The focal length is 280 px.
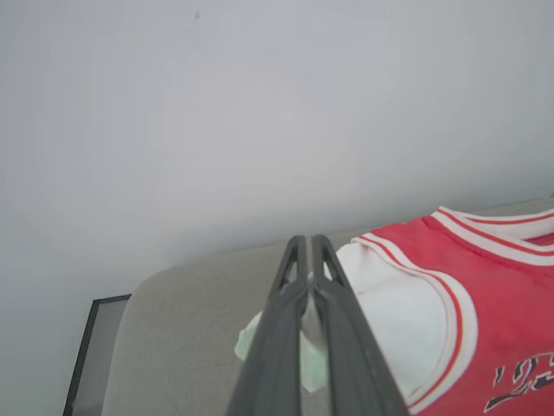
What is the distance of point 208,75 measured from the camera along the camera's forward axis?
0.397 meters

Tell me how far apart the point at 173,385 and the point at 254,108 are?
40.9 cm

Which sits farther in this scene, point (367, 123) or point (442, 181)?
point (442, 181)

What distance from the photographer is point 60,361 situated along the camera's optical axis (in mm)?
800

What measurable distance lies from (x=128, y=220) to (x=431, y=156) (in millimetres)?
632

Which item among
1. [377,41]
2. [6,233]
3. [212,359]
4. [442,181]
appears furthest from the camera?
[6,233]

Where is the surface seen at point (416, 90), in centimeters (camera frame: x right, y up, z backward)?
(20.2, 17.2, -39.0)

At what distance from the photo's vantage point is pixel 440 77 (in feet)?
1.222

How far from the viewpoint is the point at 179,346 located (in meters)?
0.449

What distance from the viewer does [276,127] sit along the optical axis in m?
0.455

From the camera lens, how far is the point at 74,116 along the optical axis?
18.30 inches

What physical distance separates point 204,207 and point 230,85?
0.289 m

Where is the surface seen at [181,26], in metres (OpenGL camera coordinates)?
(-0.115, 0.219, -0.350)

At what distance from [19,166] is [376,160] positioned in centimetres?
65.4

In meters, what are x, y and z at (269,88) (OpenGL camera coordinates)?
(-0.010, 0.169, -0.403)

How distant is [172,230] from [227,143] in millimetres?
303

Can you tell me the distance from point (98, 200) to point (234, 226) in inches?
10.74

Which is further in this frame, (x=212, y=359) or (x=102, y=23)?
(x=212, y=359)

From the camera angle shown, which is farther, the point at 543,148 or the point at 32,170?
the point at 32,170

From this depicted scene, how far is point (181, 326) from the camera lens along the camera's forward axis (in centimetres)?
46.8

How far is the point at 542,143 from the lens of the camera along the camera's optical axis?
1.471 ft

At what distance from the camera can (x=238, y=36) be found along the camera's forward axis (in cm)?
35.4

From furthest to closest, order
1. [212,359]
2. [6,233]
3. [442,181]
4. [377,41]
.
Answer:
1. [6,233]
2. [442,181]
3. [212,359]
4. [377,41]
